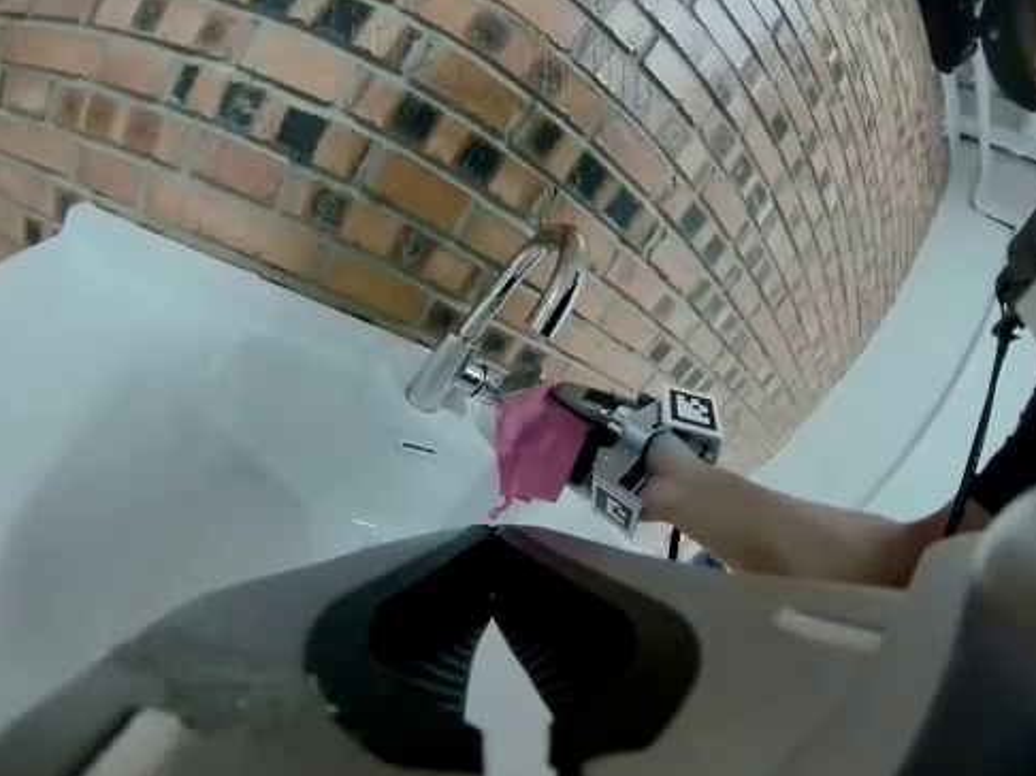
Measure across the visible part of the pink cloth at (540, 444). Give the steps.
Actual size ≈ 13.2 cm
Edge pixels: (538, 499), (543, 389)
Apparent size = sqrt((543 - 538)^2 + (499 - 389)^2) = 110 px
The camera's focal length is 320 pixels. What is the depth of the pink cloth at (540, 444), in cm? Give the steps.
Depth = focal length * actual size / apparent size = 320 * 13.2 / 110 = 38.4 cm
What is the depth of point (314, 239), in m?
0.336
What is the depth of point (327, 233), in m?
0.334
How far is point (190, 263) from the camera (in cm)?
30.3
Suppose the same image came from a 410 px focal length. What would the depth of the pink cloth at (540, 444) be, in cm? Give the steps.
Depth = focal length * actual size / apparent size = 410 * 13.2 / 110 = 49.2 cm
